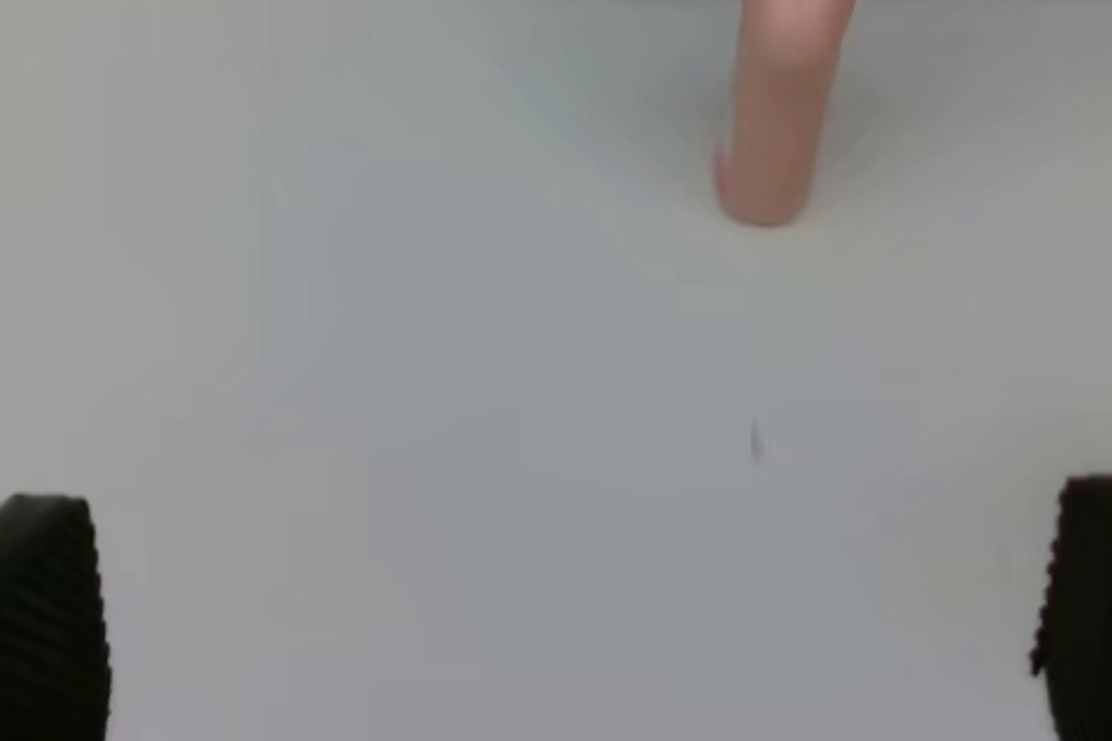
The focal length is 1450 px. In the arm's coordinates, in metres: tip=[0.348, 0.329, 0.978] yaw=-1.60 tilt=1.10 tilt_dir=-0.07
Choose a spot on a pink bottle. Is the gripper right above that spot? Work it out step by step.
Pink bottle: at (790, 51)
Going straight down, the gripper lands: below the image
Gap right in the image ~ 0.082 m
Gap up in the image ~ 0.233 m
Image right, in the arm's axes = (cos(yaw), sin(yaw)) = (cos(-1.60), sin(-1.60)) = (-0.029, -1.000)
Image up, in the arm's axes = (-sin(yaw), cos(yaw)) = (1.000, -0.029)
Move = gap right * image right + gap up * image up = 0.082 * (-0.029, -1.000) + 0.233 * (1.000, -0.029) = (0.231, -0.089) m
New position = tip + move = (0.348, 0.329) + (0.231, -0.089) = (0.579, 0.240) m
Length of the move = sqrt(0.231**2 + (-0.089)**2) = 0.248 m
Lined up (within 0.02 m)? 0.248 >= 0.02, so no
